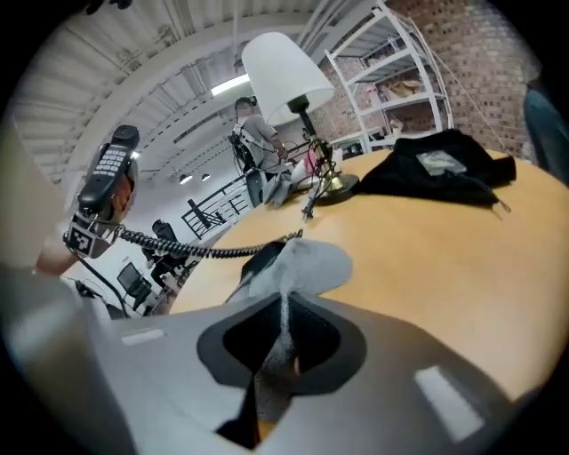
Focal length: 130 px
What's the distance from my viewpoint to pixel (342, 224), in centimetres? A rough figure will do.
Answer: About 21 centimetres.
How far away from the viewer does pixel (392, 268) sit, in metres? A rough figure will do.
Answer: About 0.11 metres.
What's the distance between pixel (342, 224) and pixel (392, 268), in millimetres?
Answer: About 110 millimetres.
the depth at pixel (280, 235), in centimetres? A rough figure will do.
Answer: About 27 centimetres.
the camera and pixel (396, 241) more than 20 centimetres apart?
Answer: Nope.
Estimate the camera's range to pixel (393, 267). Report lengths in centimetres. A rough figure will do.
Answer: About 11 centimetres.
